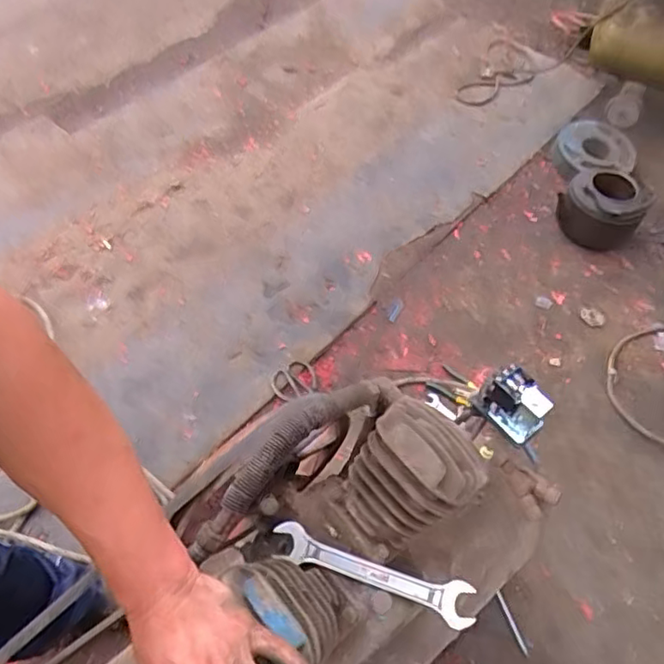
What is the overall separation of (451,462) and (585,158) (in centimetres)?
149.4

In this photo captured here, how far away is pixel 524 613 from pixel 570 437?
41.1 cm

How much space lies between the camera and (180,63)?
7.488ft

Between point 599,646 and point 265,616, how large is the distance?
959mm

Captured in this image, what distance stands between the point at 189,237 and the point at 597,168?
46.63 inches

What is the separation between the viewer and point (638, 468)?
1.384 meters

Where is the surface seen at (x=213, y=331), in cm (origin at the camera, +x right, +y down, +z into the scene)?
(-29.8, -0.1, 151.8)

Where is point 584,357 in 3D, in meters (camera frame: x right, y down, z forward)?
(0.641, 0.064, 1.537)

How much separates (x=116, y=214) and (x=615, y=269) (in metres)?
1.415

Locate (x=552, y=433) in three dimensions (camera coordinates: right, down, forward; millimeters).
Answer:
(511, 235, 1402)

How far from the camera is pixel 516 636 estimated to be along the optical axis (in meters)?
1.163

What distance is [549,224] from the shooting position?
1.772 meters

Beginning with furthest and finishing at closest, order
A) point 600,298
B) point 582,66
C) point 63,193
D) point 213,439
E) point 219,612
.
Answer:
point 582,66 > point 63,193 > point 600,298 > point 213,439 > point 219,612

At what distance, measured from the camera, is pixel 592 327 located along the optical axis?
1585 millimetres

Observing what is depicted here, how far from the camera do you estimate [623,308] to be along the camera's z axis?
1.605 metres

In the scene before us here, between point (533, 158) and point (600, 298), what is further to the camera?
point (533, 158)

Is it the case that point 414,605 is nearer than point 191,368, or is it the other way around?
point 414,605

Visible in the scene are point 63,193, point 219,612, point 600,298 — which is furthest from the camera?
point 63,193

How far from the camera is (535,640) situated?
1.166 m

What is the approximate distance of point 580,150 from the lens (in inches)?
71.57

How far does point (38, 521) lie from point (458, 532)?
85.3cm

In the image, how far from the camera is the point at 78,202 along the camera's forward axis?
5.783ft

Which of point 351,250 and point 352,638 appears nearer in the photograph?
point 352,638
